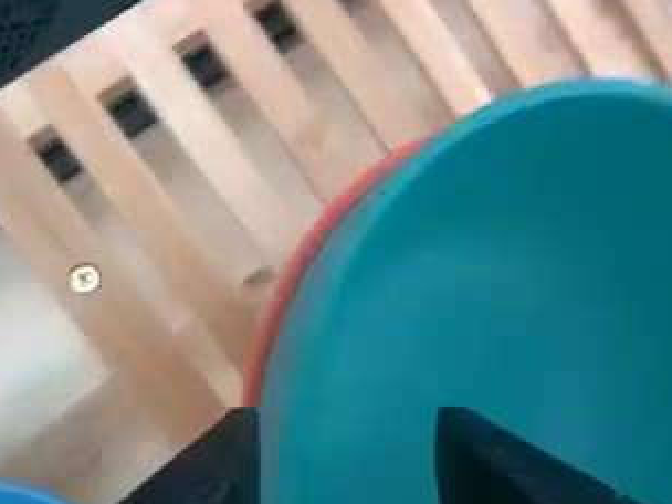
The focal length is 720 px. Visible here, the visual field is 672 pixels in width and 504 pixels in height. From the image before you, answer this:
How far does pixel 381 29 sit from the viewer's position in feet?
0.89

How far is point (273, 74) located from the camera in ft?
0.82

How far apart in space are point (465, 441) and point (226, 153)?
0.17 metres

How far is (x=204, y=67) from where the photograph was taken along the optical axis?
0.822 feet

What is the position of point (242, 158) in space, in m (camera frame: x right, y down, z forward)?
(-0.032, -0.031, 0.240)

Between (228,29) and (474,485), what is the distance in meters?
0.20

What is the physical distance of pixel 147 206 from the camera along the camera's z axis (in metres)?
0.23

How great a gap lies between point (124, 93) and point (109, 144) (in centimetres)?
2.7

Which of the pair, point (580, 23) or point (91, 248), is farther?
point (580, 23)

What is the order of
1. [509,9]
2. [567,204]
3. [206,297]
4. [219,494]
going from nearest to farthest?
[219,494] → [567,204] → [206,297] → [509,9]

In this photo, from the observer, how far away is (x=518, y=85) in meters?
0.29

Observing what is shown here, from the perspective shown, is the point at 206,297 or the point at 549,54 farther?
the point at 549,54

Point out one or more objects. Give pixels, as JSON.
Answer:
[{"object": "red bowl", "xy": [264, 352]}]

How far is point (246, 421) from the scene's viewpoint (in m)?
0.10

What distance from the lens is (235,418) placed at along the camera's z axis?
98mm

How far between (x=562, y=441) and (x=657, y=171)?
0.253 feet

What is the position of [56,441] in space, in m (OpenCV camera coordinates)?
(-0.149, 0.100, 0.364)

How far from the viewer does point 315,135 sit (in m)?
0.25
